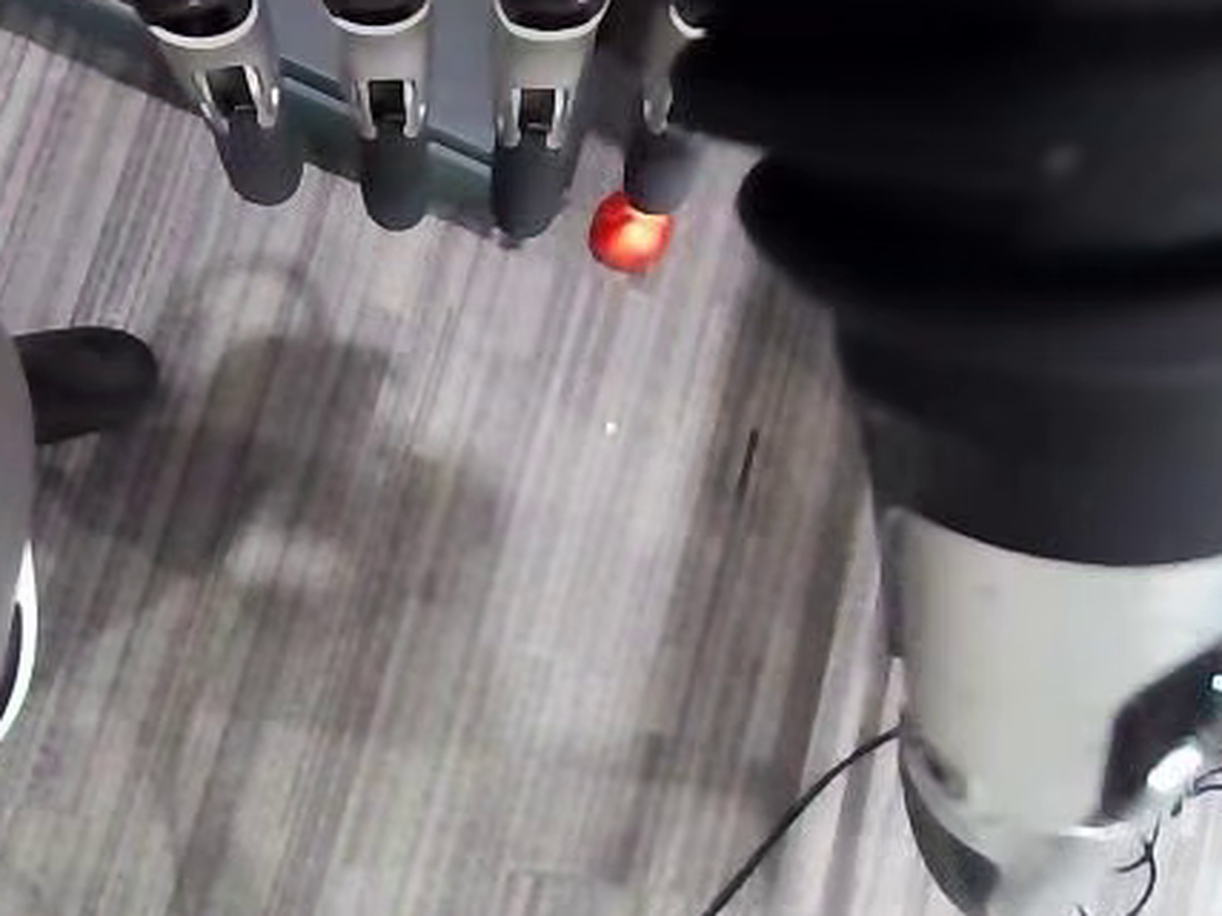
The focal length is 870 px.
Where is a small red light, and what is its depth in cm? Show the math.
Location: (631, 239)
Opposite edges: (592, 218), (661, 252)
Span in the image = sqrt((661 - 592)^2 + (252 - 218)^2) = 77 px
True span: about 6.1 cm
Depth = focal length * true span / span in the image = 870 * 6.1 / 77 = 68.9 cm
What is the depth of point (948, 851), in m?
0.123
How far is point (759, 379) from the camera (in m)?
0.769
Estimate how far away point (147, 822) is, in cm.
59.8
